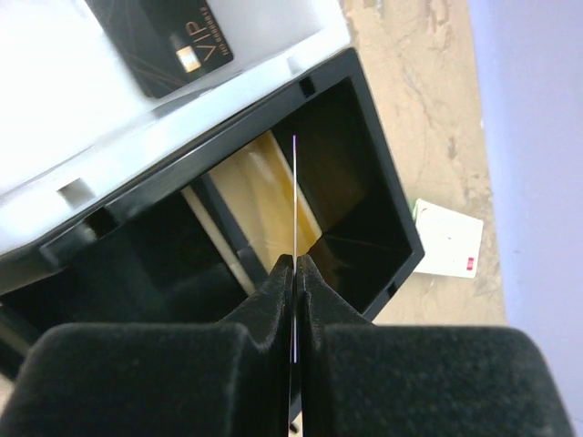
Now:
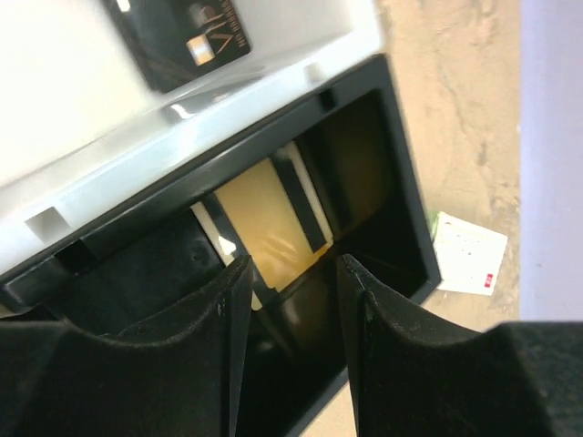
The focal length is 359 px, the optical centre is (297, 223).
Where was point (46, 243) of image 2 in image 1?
[76, 210]
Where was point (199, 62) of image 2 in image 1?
[187, 69]
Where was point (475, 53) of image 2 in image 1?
[434, 56]
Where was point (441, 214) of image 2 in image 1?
[419, 201]
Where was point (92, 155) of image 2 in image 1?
[103, 145]
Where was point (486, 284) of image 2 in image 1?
[468, 267]
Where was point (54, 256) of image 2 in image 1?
[84, 219]
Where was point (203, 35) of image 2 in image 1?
[190, 46]
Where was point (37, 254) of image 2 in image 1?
[70, 219]
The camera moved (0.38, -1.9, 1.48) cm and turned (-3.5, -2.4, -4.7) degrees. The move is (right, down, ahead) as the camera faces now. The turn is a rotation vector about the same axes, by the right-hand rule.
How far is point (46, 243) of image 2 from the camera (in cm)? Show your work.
Match in image 1: (76, 210)
Lens distortion: small
Corrected for the turn = (76, 210) rotated by (3.5, 2.4, 4.7) degrees = (98, 171)
Disparity in y = 171 - 243 = -72 px
Pixels from centre = 171 - 223 = -52 px
Depth = (focal length * move down - pixels from centre * move ahead) / disparity = (359 * (-1.9) - (-52) * 1.48) / (-72) = (-682.1 - (-76.96)) / (-72) = -605.14 / (-72) = 8.4 cm
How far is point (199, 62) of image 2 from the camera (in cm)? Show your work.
Match in image 1: (187, 69)
Lens distortion: small
Corrected for the turn = (187, 69) rotated by (3.5, 2.4, 4.7) degrees = (214, 36)
Disparity in y = 36 - 62 = -26 px
Pixels from centre = 36 - 223 = -187 px
Depth = (focal length * move down - pixels from centre * move ahead) / disparity = (359 * (-1.9) - (-187) * 1.48) / (-26) = (-682.1 - (-276.76)) / (-26) = -405.34 / (-26) = 15.6 cm
